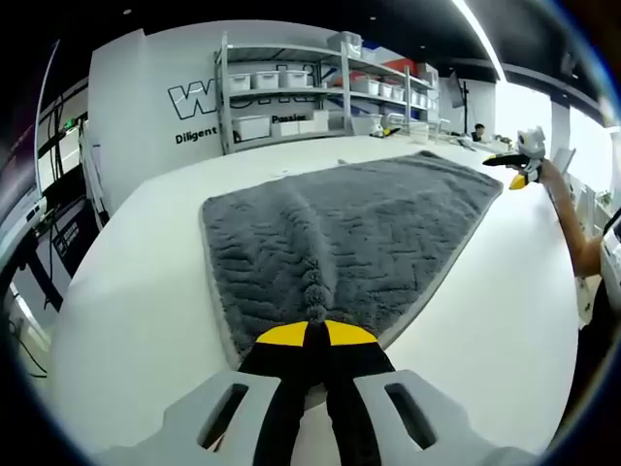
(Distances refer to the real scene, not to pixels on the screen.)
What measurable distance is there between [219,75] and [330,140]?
2.009 meters

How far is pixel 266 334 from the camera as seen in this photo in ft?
0.300

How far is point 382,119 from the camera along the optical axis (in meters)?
2.811

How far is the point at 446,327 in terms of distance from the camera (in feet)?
0.362

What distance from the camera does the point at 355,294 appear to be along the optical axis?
5.64 inches

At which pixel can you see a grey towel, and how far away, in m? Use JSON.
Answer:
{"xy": [388, 214], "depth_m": 0.241}

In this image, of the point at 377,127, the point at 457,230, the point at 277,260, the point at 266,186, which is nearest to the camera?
the point at 277,260

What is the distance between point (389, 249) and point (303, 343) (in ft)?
0.436

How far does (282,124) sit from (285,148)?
1.470 m

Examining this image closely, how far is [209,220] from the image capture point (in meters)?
0.260

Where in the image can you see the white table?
(126, 291)

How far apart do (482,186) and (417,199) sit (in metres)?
0.252

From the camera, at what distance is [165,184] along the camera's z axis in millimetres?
538

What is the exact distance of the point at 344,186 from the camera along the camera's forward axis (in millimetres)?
334

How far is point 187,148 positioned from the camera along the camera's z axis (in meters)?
2.010

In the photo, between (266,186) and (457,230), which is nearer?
(457,230)

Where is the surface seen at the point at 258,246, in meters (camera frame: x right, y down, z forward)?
(-0.055, 0.013, 0.199)

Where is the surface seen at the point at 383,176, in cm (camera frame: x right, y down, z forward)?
(13.7, -11.2, 38.1)

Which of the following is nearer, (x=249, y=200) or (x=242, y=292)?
(x=242, y=292)
